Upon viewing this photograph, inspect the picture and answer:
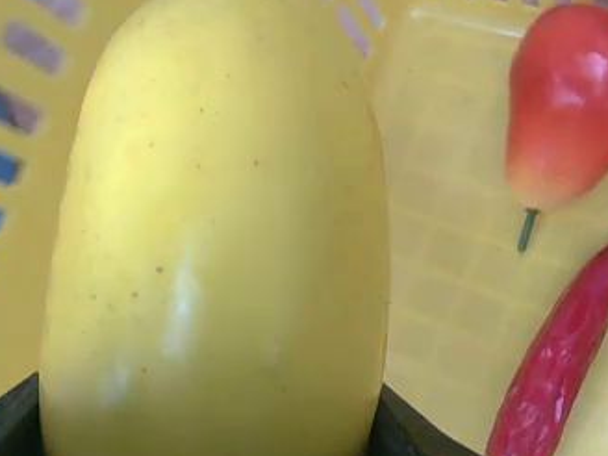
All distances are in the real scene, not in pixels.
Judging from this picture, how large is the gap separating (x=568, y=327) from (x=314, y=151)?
0.220 metres

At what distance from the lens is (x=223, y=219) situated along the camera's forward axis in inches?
3.88

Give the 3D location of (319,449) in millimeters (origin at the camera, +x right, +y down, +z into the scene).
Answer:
(2, 33, 106)

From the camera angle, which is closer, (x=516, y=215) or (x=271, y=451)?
(x=271, y=451)

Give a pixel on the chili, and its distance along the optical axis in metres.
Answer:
[597, 323], 0.293 metres

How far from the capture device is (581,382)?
0.294 meters

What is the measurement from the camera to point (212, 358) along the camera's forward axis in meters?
0.097

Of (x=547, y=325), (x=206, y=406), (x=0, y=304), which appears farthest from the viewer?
(x=547, y=325)

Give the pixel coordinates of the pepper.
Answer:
(590,91)

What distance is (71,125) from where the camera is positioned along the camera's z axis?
0.215 m

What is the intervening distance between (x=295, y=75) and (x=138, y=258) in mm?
36

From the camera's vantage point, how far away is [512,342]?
321 millimetres

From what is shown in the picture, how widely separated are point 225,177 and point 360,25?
262 millimetres

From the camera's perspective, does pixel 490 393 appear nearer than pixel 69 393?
No

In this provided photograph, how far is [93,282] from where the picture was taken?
0.101 meters

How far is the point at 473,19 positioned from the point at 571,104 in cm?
8.6

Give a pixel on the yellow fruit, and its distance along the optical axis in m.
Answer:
(208,267), 0.097 m

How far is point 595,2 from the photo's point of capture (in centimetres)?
30.1

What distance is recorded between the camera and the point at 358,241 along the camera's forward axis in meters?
0.111

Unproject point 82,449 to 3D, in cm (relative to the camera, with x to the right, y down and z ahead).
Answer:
(-3.2, 3.2, 10.1)
